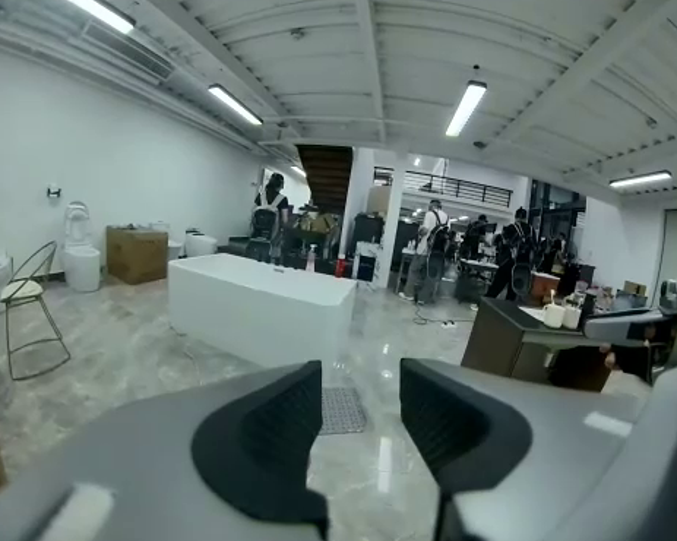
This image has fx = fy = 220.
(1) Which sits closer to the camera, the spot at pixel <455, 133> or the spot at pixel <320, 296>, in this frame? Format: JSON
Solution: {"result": "spot at pixel <320, 296>"}
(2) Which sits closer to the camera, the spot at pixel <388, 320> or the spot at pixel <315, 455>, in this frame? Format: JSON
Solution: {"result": "spot at pixel <315, 455>"}
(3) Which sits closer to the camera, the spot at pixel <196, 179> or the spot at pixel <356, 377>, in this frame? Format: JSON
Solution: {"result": "spot at pixel <356, 377>"}
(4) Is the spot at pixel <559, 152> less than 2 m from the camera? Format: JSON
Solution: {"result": false}
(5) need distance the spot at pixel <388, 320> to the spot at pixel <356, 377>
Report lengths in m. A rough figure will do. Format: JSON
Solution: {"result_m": 1.2}
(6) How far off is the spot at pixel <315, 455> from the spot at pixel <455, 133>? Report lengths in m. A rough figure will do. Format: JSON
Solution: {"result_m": 3.6}
